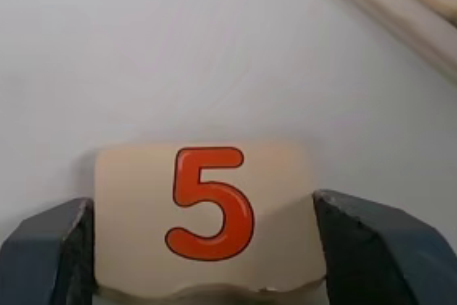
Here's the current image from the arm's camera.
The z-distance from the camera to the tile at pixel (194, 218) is 9.9 cm.
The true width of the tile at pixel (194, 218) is 3.4 cm.
